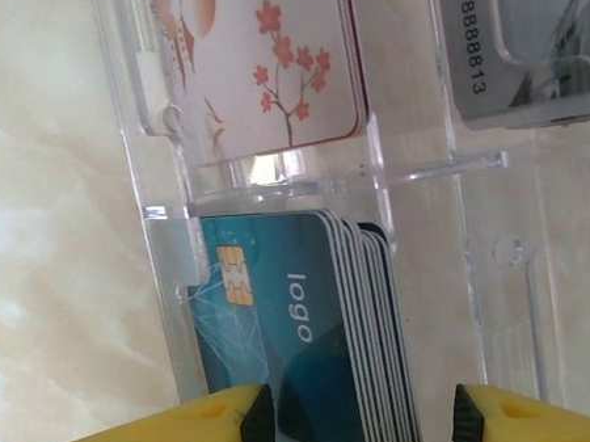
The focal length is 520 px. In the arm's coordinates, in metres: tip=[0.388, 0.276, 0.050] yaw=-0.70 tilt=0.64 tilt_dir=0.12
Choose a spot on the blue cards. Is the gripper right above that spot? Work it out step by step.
Blue cards: pixel (324, 342)
Going straight down, the gripper lands at: (365, 410)
Error right in the picture ≈ -0.013 m
Error up in the picture ≈ 0.015 m
Picture right, in the arm's axes = (cos(yaw), sin(yaw)) = (cos(-0.70), sin(-0.70)) = (0.765, -0.644)
Picture up, in the arm's axes = (-sin(yaw), cos(yaw)) = (0.644, 0.765)
Move = error right × picture right + error up × picture up = -0.013 × (0.765, -0.644) + 0.015 × (0.644, 0.765) = (0.000, 0.020) m
New position = tip + move = (0.388, 0.276) + (0.000, 0.020) = (0.388, 0.296) m
Length of the move = √(0.000² + 0.020²) = 0.02000 m
Lined up (within 0.02 m)? 0.02000 ≥ 0.02, so no
